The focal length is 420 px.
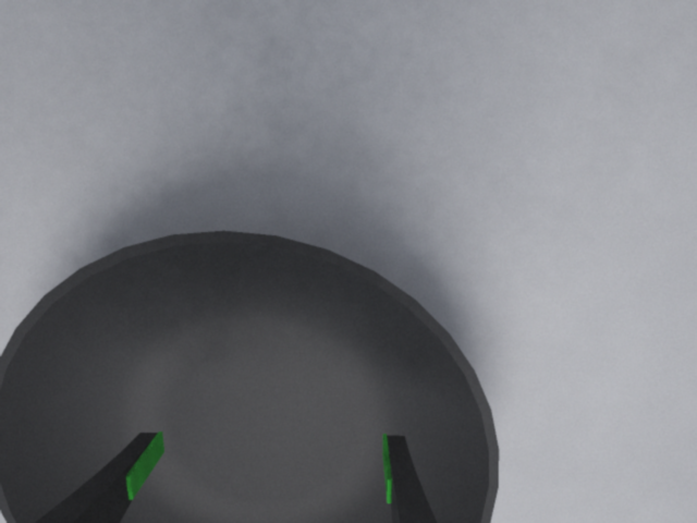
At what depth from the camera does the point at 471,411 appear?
12.3cm

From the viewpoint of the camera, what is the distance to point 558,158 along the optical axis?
131 millimetres

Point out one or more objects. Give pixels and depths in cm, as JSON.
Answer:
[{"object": "bowl", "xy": [241, 388], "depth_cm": 14.9}]

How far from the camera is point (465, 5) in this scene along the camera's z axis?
12.0cm

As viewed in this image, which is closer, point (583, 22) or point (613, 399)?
point (583, 22)

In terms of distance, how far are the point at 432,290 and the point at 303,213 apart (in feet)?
0.167

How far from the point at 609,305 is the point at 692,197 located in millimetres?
42

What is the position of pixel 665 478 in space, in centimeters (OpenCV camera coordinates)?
(12.2, 8.4, 16.0)

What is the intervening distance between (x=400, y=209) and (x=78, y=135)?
0.104 metres

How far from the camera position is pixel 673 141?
0.129 meters

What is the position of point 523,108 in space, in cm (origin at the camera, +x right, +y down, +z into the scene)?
(5.3, -4.7, 12.7)

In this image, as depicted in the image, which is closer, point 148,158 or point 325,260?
point 325,260

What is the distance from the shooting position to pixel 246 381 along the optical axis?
0.148m

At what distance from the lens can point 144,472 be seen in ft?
0.357

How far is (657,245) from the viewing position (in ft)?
0.450

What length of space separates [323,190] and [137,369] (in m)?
0.090

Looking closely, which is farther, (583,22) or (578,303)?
(578,303)

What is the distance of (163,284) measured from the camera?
126mm
